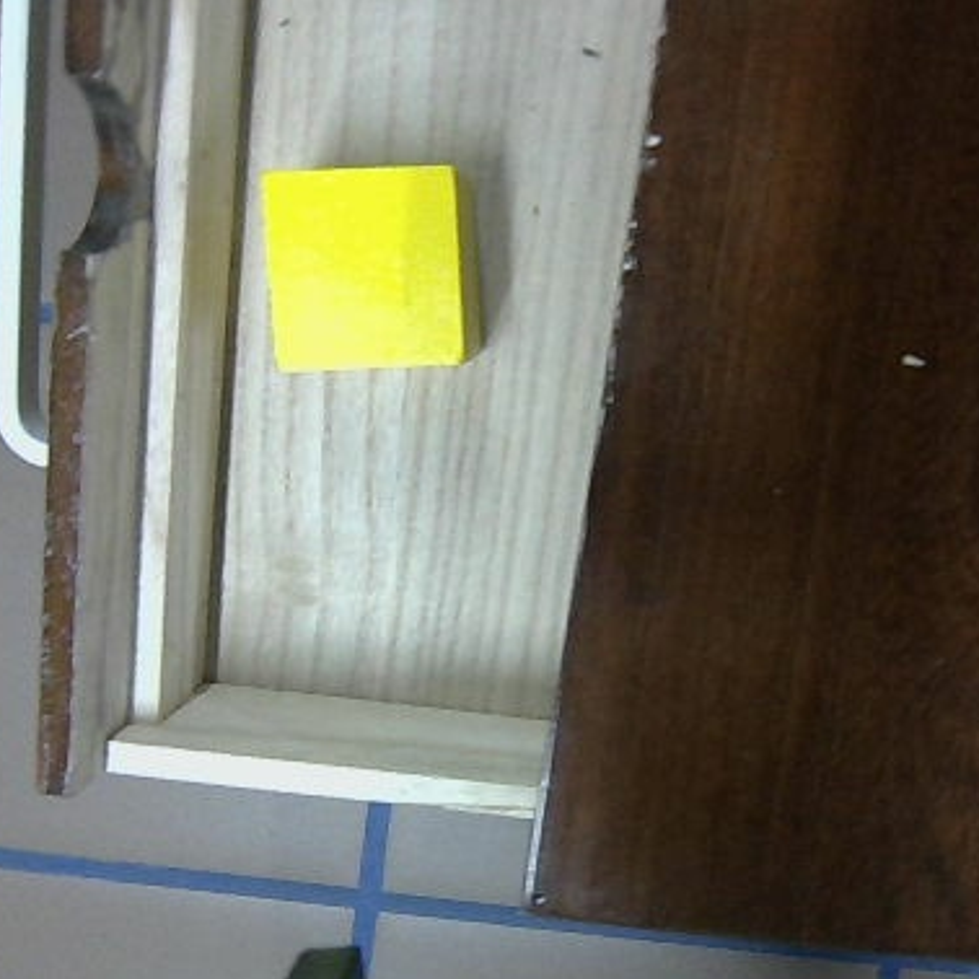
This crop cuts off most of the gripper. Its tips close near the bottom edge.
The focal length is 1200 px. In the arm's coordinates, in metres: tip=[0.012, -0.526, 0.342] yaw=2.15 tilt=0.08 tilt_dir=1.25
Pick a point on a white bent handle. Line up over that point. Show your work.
White bent handle: at (16, 211)
Spot straight below the gripper: (658, 676)
Offset right in the image ≈ -0.167 m
Offset up in the image ≈ 0.120 m
Image right, in the arm's axes = (cos(yaw), sin(yaw)) = (cos(2.15), sin(2.15)) = (-0.547, 0.837)
Image up, in the arm's axes = (-sin(yaw), cos(yaw)) = (-0.837, -0.547)
Move = offset right × image right + offset up × image up = -0.167 × (-0.547, 0.837) + 0.120 × (-0.837, -0.547) = (-0.009, -0.205) m
New position = tip + move = (0.012, -0.526) + (-0.009, -0.205) = (0.003, -0.731) m
Distance to move = √((-0.009)² + (-0.205)²) = 0.205 m
Lined up to begin with (within 0.02 m)? 0.205 ≥ 0.02, so no
